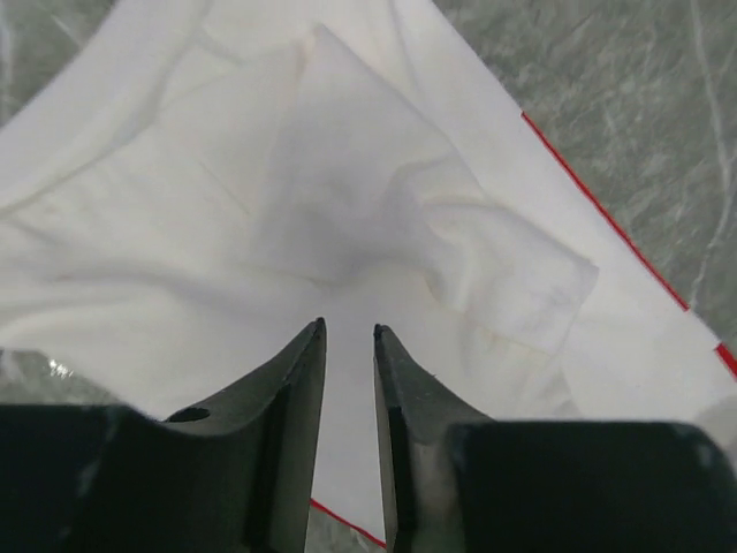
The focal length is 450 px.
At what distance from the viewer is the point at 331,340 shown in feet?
0.742

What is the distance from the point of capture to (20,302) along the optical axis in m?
0.191

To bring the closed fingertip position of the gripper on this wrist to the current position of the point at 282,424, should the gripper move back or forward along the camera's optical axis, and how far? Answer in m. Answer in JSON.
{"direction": "back", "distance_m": 0.075}

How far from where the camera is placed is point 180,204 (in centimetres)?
20.0

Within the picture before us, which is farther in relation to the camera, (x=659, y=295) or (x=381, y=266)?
(x=659, y=295)

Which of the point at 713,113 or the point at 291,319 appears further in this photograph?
the point at 713,113

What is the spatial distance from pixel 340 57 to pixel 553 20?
12.1 cm

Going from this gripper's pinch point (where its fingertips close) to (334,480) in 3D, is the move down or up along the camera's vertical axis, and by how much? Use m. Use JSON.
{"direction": "down", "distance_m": 0.088}

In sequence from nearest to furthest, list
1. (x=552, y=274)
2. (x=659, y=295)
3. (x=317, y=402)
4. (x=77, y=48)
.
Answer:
(x=317, y=402) → (x=77, y=48) → (x=552, y=274) → (x=659, y=295)

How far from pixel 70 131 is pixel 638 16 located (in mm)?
299

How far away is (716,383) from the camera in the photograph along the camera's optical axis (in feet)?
0.969

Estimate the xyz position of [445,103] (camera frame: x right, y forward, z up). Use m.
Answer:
(0.040, 0.228, 0.089)

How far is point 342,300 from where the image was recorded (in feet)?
0.724

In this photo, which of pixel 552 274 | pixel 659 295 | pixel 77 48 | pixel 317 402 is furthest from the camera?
pixel 659 295

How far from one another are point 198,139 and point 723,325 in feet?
1.099

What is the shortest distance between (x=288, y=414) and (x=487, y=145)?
7.81 inches

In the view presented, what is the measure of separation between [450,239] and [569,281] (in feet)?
0.280

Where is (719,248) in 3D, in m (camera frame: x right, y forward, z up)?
(0.225, 0.284, 0.020)

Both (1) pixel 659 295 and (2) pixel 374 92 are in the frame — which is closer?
(2) pixel 374 92

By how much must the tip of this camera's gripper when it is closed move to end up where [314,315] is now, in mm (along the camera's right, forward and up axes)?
(-19, 71, 0)

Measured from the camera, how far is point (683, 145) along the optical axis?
0.269 meters

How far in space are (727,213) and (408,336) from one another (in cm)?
22.5

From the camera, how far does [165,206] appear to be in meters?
0.199

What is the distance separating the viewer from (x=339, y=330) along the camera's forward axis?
0.226m

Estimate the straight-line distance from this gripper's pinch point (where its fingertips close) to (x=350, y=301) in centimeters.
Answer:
7.3

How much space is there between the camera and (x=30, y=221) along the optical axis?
0.620 ft

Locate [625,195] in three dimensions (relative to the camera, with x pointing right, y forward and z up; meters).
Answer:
(0.152, 0.262, 0.049)
